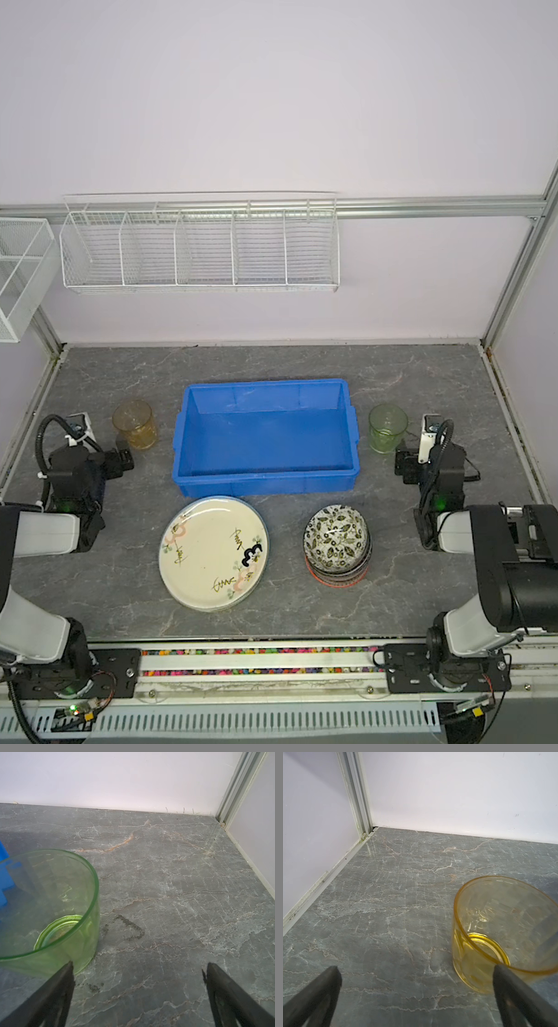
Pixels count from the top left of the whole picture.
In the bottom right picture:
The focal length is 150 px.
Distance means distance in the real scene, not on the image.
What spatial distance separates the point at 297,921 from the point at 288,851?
0.12 meters

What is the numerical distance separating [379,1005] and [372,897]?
5.73 inches

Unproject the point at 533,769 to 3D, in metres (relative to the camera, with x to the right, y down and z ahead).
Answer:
(0.228, -0.227, 0.321)

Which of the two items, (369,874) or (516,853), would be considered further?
(516,853)

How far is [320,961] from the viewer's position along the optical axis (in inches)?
7.41

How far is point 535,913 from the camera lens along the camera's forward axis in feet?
0.47

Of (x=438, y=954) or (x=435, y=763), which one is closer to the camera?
(x=438, y=954)

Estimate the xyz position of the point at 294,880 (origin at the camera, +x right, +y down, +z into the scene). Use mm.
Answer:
(-238, -16, 281)

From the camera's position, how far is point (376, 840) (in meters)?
0.38

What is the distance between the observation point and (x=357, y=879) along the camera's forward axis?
290 mm

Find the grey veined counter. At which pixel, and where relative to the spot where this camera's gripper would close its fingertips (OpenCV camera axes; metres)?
(381, 907), offset (-0.058, -0.023, 0.150)

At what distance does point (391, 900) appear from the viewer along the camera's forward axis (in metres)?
0.25

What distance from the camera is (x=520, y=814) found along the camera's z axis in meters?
0.38

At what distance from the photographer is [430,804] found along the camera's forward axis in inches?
15.65

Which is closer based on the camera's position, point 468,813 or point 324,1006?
point 324,1006

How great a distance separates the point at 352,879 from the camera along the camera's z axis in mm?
289

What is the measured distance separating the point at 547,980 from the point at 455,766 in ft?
1.27

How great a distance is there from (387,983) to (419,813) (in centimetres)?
38.1
